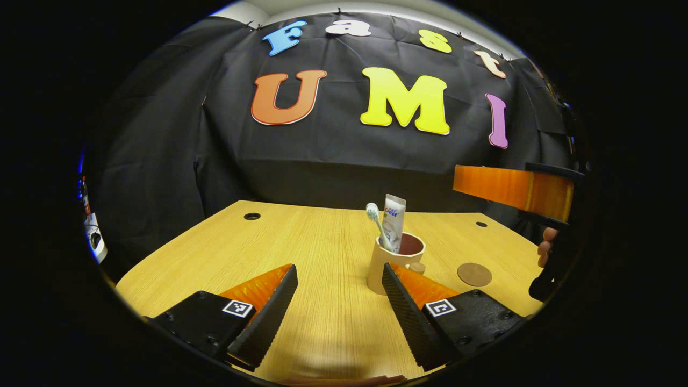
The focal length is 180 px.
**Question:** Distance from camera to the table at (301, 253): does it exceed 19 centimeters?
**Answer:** Yes

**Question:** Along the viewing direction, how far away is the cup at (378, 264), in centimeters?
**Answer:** Roughly 22 centimeters.

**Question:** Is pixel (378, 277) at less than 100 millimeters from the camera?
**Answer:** No

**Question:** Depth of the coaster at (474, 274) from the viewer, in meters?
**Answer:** 0.25 meters, roughly.

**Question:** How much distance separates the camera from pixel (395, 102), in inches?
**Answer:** I'd estimate 21 inches.

